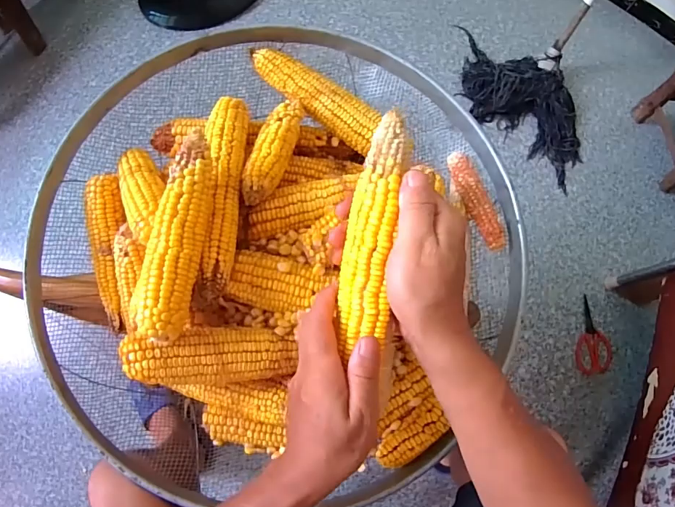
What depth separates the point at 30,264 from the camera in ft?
1.217

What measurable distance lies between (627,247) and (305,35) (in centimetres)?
91.9

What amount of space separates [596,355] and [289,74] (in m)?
0.866

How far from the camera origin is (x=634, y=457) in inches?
24.68

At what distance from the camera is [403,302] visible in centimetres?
30.2

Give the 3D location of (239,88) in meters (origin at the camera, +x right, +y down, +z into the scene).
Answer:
(-0.229, -0.375, 0.960)

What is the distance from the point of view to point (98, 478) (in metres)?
0.326

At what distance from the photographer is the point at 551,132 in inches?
38.66

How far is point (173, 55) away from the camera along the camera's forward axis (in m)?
0.453

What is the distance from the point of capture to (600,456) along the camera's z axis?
81.7 centimetres

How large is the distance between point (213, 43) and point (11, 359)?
2.625 feet

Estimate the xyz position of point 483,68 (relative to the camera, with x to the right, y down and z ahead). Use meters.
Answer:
(0.353, -0.458, 0.995)

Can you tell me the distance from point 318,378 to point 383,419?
0.138 m

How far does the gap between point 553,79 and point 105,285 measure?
107.1cm

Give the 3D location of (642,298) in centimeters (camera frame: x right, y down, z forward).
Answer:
(75.0, 11.1, 91.4)

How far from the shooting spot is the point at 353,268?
12.84 inches

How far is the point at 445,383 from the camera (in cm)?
30.6
